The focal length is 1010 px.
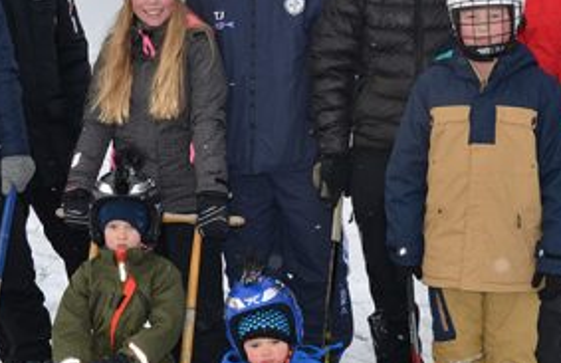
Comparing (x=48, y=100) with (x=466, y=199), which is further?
(x=48, y=100)

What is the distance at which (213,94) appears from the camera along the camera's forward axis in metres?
4.23

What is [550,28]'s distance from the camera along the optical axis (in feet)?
13.2

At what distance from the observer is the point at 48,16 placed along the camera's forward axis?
487cm

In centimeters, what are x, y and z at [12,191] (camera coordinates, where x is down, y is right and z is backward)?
(5, -116, -447)

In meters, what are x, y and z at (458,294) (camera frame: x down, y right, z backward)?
(0.44, 0.70, -3.91)

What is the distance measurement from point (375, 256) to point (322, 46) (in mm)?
968

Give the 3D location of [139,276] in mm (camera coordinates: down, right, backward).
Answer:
(395, -581, -4210)

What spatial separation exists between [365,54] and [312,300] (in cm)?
113

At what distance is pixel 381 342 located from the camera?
15.2 feet

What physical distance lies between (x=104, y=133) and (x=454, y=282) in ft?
5.27

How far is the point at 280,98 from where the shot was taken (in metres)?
4.35

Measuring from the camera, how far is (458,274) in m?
3.82

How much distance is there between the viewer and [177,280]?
425 cm

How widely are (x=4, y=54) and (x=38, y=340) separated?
1386 millimetres

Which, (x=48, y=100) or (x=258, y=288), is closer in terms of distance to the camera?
(x=258, y=288)

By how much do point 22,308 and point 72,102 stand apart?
3.36 ft

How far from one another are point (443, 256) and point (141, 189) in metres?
1.26

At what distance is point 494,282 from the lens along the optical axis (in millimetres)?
3778

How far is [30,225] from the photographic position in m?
7.97

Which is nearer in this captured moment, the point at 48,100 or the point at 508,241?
the point at 508,241
